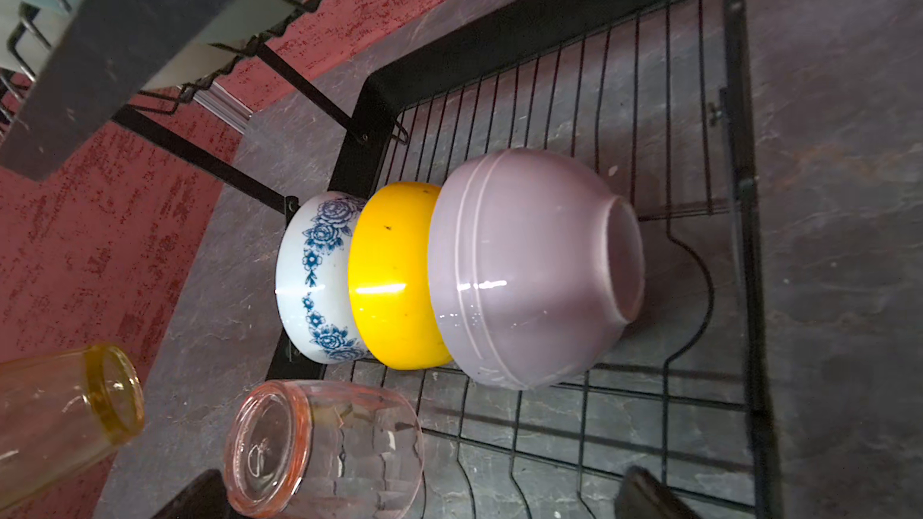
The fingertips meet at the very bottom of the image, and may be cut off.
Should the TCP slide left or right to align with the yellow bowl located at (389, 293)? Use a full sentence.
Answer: To line up with the yellow bowl located at (389, 293), the gripper must shift left.
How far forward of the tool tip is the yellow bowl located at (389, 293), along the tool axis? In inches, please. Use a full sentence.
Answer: The remaining forward travel before the fingers are even with the yellow bowl located at (389, 293) is 4.5 inches.
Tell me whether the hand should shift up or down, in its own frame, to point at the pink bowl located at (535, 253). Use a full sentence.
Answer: To aim directly at the pink bowl located at (535, 253), the end effector must shift, in its own frame, up.
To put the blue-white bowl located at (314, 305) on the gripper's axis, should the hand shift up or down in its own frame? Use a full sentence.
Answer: In the gripper's own frame, pointing straight at the blue-white bowl located at (314, 305) requires the gripper to move down.
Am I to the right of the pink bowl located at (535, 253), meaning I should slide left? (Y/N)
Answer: N
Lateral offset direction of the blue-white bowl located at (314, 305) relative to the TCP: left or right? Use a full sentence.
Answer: To reach the blue-white bowl located at (314, 305), the hand has to go left.
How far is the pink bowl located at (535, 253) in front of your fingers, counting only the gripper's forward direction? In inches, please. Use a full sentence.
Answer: The forward distance from the fingertips along the approach axis to the pink bowl located at (535, 253) is 3.1 inches.
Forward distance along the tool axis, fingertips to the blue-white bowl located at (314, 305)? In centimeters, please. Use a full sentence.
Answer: In the gripper's forward direction, the gap from the tips to the blue-white bowl located at (314, 305) measures 14.5 centimeters.
